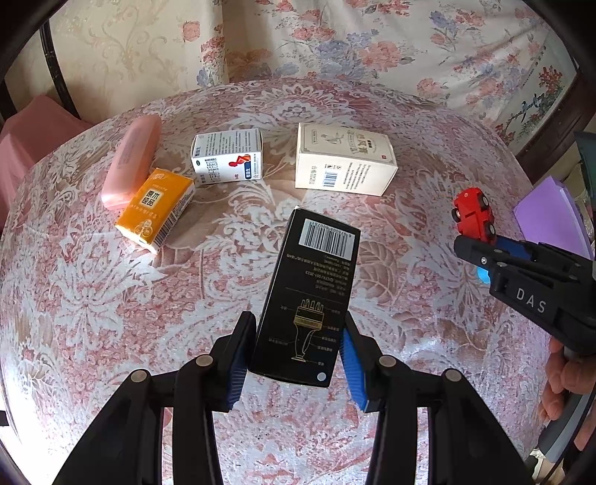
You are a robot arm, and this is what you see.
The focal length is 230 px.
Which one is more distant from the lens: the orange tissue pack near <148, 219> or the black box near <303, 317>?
It would be the orange tissue pack.

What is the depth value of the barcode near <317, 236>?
11.2 centimeters or so.

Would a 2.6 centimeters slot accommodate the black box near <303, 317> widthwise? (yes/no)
no

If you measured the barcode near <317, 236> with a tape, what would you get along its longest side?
I'd say 2.7 centimeters.

